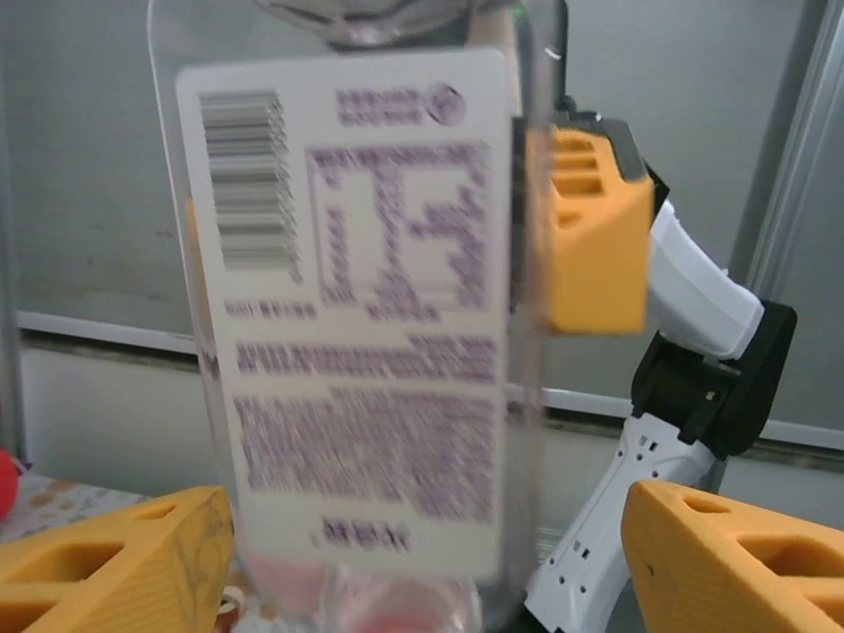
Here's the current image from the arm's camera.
Tell me whether the label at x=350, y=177 is above or below the gripper axis in the wrist view, and how far. In millimeters, please. Leave out the unit. Count up as positive.

56

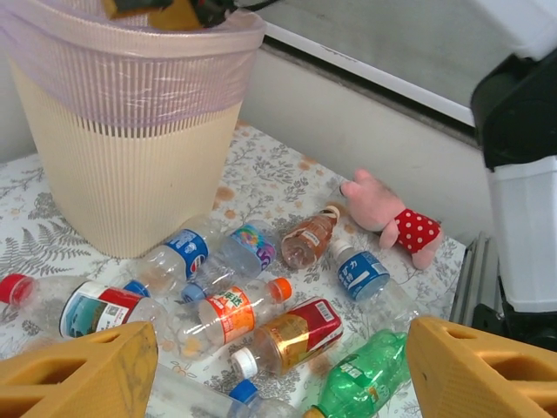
Tell me whether the bin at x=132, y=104 is above or below the gripper axis in the wrist view, and how far. In millimeters, please. Leave out the unit. Use signs: + is up.

25

